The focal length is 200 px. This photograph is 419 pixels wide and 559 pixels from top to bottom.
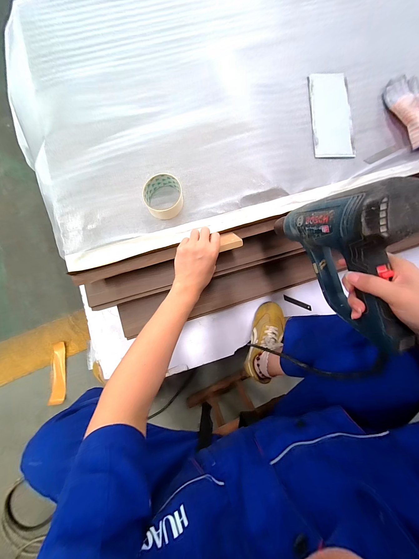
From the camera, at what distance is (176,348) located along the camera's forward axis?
0.639 metres

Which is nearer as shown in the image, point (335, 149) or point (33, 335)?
point (335, 149)

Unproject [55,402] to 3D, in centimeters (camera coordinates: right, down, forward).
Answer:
(-58.3, 46.6, 77.0)

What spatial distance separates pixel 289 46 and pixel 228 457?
36.33 inches

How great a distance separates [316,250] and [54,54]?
0.800 metres

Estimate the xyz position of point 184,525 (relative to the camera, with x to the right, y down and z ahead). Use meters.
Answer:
(-0.024, 0.234, 0.194)

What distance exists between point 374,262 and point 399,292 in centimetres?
4.2

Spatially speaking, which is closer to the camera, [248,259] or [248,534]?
[248,534]

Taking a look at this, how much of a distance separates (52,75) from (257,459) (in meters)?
0.905

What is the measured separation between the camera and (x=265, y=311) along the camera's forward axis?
639 millimetres

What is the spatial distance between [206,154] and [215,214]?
0.465 feet

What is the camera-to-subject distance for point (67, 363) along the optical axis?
0.807 metres

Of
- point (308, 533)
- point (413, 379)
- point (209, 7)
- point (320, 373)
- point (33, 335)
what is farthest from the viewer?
point (33, 335)

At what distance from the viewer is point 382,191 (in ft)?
0.649

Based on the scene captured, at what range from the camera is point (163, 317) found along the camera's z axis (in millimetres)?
327

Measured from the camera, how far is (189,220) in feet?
1.488

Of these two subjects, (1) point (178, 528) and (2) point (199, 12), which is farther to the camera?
(2) point (199, 12)

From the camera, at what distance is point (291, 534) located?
0.181 meters

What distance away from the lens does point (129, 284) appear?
0.525m

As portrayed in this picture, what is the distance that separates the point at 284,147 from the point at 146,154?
32.4 centimetres

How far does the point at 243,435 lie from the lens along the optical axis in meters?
0.307

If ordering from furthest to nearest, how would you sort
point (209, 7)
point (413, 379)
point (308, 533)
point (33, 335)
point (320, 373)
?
1. point (33, 335)
2. point (209, 7)
3. point (320, 373)
4. point (413, 379)
5. point (308, 533)

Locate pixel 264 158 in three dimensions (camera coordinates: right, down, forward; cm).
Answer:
(12.6, -27.9, 46.8)
